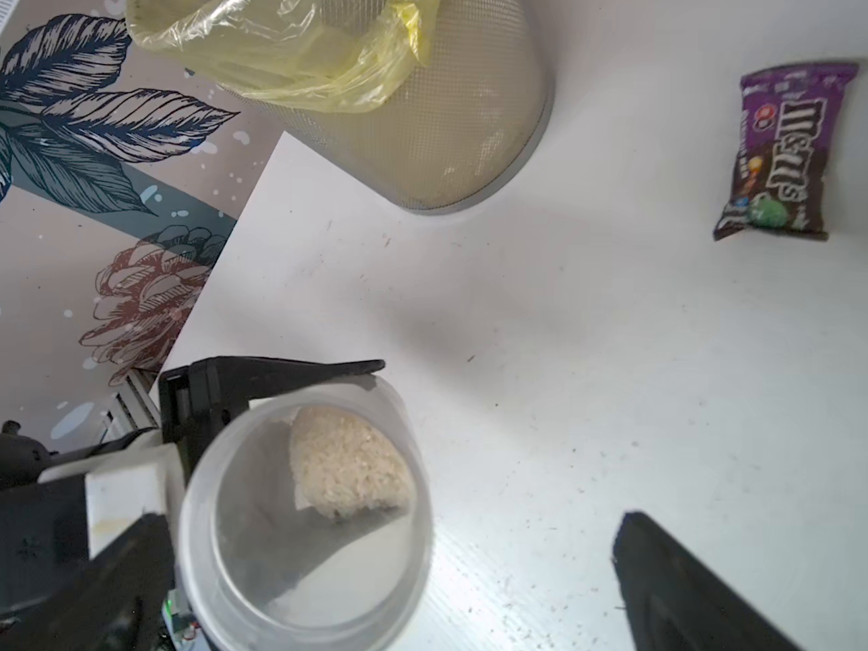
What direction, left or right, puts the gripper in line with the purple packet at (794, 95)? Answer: I'd say right.
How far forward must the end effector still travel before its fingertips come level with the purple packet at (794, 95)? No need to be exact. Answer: The purple packet at (794, 95) is 27 centimeters ahead.
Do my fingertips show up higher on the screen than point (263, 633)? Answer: Yes.
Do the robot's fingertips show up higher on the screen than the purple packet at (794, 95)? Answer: No.
